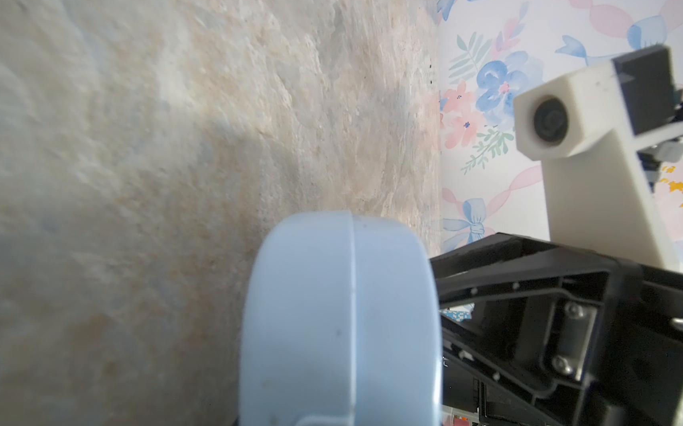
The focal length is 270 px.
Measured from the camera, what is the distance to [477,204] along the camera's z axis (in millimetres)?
673

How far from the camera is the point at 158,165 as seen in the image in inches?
3.03

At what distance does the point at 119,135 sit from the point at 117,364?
0.181 feet

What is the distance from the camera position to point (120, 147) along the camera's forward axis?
0.227ft

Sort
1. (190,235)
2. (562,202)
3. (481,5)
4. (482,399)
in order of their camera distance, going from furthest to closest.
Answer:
(481,5) → (482,399) → (562,202) → (190,235)

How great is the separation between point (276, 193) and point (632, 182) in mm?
146

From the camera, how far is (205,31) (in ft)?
0.307

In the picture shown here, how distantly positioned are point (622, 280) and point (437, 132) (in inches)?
21.39

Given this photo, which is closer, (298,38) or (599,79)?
(599,79)

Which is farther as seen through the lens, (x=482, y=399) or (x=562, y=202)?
(x=482, y=399)

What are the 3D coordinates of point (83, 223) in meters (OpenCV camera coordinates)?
(-0.061, 0.002, 0.061)

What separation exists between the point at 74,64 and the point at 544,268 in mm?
156

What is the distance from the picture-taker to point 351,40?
0.664 feet

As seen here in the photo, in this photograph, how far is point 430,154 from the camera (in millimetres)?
498

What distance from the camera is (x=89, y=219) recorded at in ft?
0.205

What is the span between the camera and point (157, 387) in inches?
2.87

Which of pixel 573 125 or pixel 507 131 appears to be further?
pixel 507 131

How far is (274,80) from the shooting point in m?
0.125

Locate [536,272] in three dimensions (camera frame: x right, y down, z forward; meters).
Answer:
(0.075, 0.022, 0.103)

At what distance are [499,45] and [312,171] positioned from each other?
71.5 centimetres

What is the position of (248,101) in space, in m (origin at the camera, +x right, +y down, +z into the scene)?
(-0.038, -0.042, 0.109)

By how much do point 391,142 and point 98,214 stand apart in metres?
0.260

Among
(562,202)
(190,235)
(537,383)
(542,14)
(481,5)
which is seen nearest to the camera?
(190,235)
